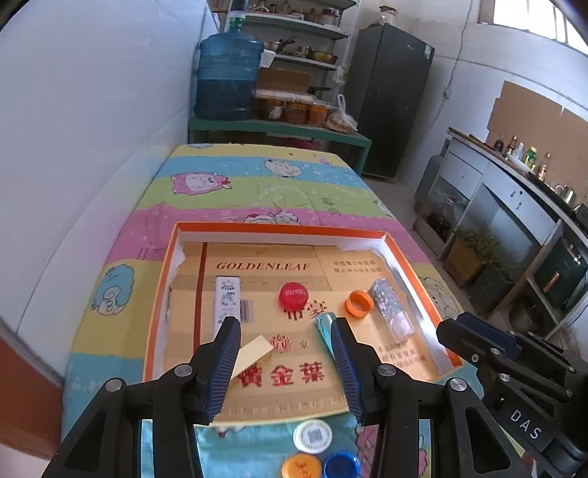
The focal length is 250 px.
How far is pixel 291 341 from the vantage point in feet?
0.72

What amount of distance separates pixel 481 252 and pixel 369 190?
100.0 cm

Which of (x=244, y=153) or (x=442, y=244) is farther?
(x=442, y=244)

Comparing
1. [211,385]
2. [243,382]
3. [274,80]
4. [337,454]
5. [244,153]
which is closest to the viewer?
[211,385]

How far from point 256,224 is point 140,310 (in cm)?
17.3

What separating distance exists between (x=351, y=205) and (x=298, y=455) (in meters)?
0.43

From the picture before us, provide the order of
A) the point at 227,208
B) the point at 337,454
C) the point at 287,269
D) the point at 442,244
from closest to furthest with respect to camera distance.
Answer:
the point at 337,454 → the point at 287,269 → the point at 227,208 → the point at 442,244

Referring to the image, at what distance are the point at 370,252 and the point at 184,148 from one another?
1.823 ft

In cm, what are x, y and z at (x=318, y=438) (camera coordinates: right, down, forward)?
(2.0, 15.0, 14.0)

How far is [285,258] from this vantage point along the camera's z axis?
0.31 meters

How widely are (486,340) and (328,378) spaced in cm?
14.1

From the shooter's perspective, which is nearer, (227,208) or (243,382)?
(243,382)

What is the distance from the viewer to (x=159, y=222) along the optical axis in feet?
1.06

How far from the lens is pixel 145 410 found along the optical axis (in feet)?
0.18

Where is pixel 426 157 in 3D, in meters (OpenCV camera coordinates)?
(1.239, -0.782, 1.978)

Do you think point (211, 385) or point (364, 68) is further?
point (364, 68)

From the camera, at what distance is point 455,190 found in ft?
4.22

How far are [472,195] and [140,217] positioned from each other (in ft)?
4.82

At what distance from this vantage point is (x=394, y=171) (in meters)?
2.24

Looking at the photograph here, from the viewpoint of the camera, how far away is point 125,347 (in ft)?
0.56

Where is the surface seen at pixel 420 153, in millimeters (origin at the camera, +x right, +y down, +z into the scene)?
(1218, -844, 2042)

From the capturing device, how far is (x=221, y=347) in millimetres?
87

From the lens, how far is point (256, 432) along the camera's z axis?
0.15m
